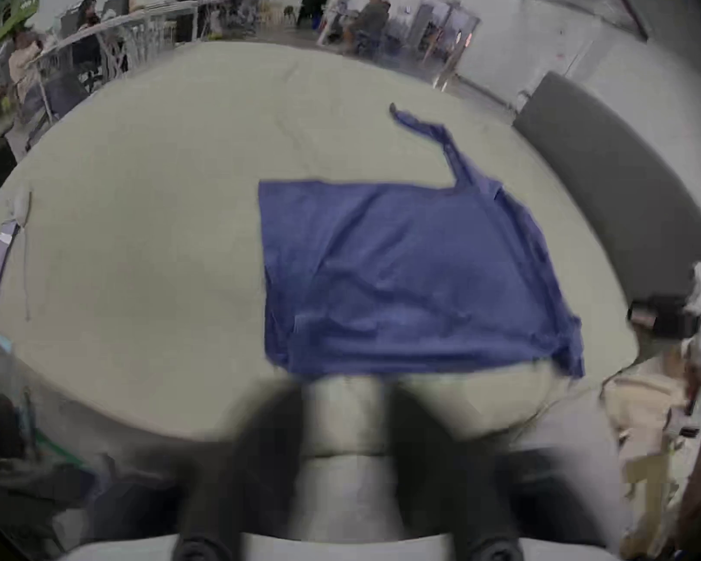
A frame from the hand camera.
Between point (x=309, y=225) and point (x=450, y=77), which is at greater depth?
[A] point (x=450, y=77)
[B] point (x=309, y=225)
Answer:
A
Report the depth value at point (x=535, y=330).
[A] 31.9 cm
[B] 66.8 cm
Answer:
A
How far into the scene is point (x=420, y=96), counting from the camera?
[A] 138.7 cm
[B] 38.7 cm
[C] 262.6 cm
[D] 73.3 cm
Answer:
D
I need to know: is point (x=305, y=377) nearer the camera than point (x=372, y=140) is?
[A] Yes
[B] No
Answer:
A
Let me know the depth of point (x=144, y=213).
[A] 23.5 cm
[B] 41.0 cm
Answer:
A
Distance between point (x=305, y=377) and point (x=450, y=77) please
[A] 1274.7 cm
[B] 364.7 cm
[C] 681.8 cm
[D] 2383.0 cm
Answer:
C
